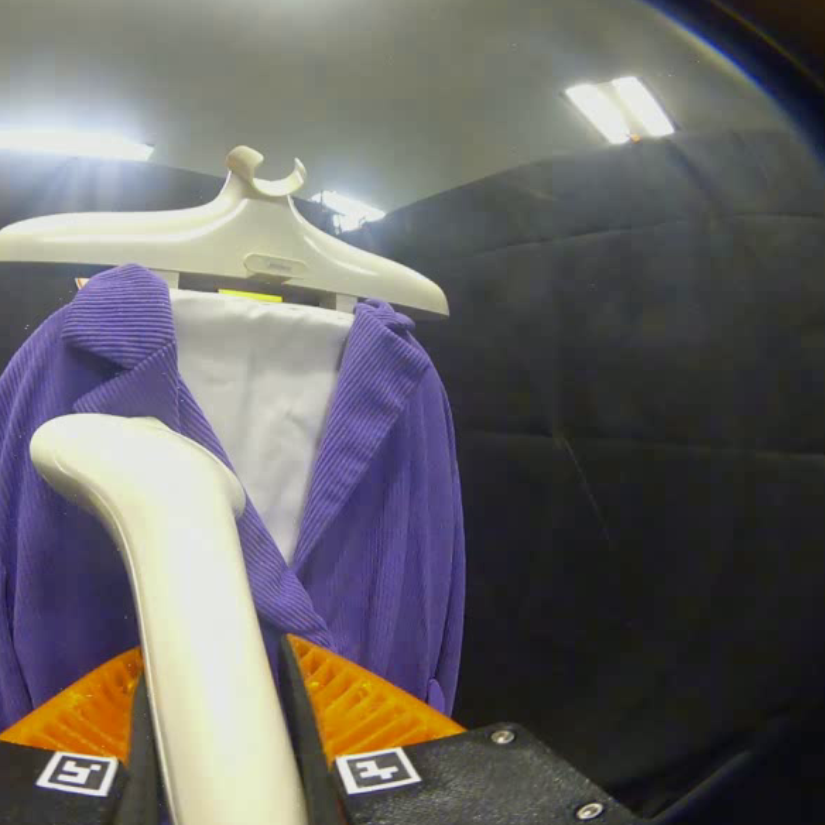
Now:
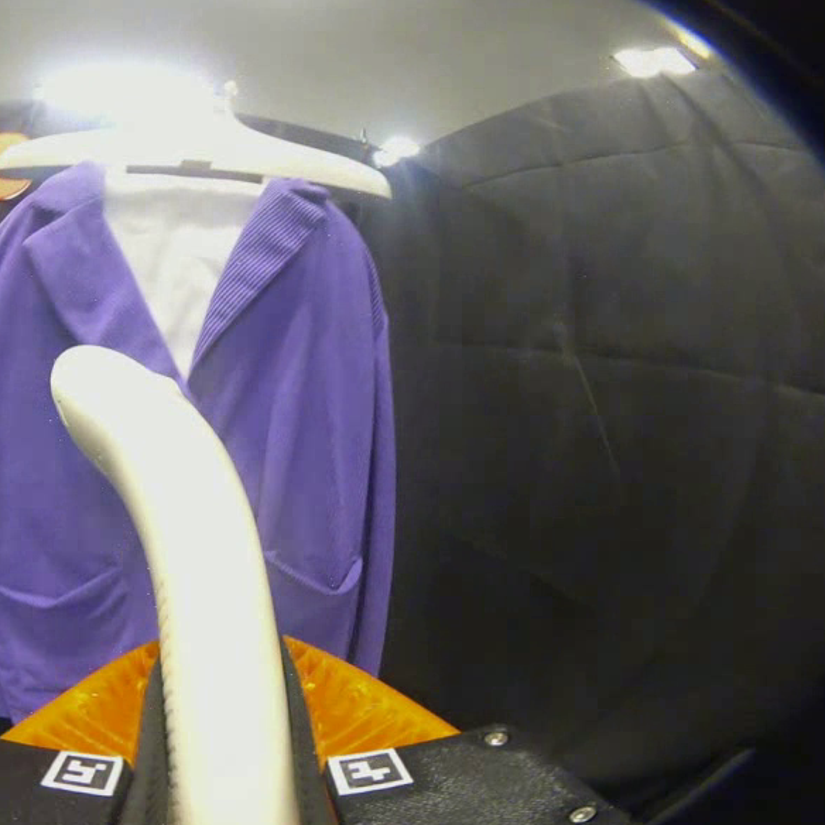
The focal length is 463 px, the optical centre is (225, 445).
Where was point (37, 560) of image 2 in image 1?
hidden
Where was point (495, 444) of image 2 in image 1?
[488, 526]
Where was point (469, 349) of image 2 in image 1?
hidden
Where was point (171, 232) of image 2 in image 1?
[255, 380]
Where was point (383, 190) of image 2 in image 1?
[439, 305]
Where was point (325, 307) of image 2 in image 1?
[421, 465]
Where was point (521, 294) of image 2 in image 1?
[507, 378]
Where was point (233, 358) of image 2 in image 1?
[343, 539]
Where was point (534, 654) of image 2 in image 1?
[547, 707]
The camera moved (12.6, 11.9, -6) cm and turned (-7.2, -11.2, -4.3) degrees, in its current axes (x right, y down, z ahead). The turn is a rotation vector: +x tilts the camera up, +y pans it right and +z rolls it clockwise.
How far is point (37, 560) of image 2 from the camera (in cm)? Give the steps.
Same point in image 1: hidden, so can't triangulate
Estimated depth ≈ 34.8 cm
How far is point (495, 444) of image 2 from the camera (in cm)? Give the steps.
Same point in image 1: (488, 526)
Lens distortion: too large to triangulate
Estimated depth ≈ 67.5 cm
